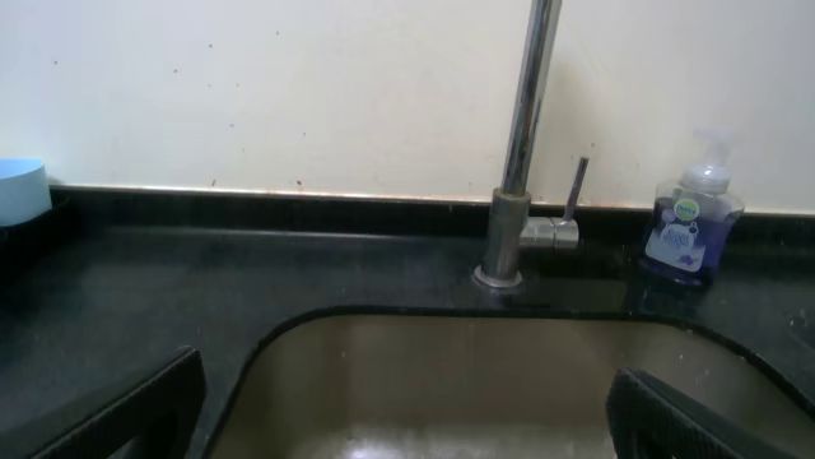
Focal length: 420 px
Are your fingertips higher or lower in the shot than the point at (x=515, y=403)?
Higher
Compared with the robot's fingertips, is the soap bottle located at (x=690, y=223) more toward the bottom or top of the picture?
Top
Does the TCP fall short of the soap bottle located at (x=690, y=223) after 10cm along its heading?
Yes
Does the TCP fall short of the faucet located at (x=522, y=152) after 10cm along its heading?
Yes
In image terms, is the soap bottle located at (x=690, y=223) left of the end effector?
No
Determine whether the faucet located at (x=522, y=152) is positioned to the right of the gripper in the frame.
Yes
